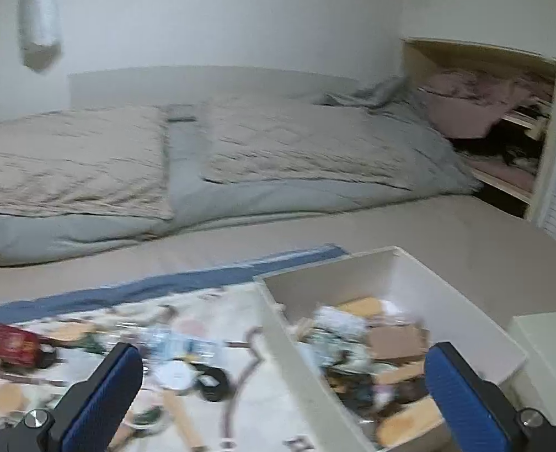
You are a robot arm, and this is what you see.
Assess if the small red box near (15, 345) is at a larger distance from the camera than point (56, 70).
no
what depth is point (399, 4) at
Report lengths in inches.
51.2 inches
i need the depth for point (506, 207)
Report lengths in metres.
1.121 metres
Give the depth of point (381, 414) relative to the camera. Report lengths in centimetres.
33.2 centimetres
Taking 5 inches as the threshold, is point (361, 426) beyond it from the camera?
yes
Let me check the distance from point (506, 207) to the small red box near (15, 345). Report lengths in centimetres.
152.6 centimetres
